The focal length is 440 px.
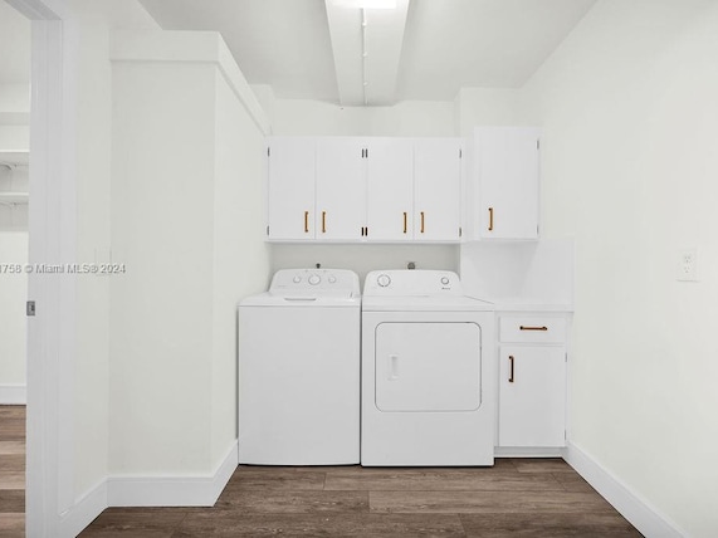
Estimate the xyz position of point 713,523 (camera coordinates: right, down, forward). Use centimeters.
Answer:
(120, 86, 147)

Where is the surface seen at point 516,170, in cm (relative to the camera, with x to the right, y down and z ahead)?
(106, -66, 294)

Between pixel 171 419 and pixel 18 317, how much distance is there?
2385mm

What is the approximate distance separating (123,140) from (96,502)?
161cm

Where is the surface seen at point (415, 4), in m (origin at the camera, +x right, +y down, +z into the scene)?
(0.29, -1.35, 2.25)

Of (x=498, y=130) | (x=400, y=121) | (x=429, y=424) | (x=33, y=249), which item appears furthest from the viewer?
(x=400, y=121)

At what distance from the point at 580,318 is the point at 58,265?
2513 millimetres

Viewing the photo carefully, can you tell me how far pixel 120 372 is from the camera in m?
2.02

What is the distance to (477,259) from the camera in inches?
127

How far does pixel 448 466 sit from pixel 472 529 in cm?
59

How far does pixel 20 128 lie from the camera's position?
135 inches

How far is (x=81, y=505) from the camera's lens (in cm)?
183

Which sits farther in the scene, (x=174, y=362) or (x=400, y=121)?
(x=400, y=121)

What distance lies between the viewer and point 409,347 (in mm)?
2460

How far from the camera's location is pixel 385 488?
7.25ft

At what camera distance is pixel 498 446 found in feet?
8.42

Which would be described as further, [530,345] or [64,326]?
[530,345]

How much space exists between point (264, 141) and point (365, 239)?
973 mm

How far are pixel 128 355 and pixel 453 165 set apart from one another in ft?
7.64

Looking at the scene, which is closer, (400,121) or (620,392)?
(620,392)

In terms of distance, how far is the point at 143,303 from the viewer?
2.03 m

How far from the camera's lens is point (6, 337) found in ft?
11.5

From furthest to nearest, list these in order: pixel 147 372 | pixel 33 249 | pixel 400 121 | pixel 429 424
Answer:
pixel 400 121 → pixel 429 424 → pixel 147 372 → pixel 33 249
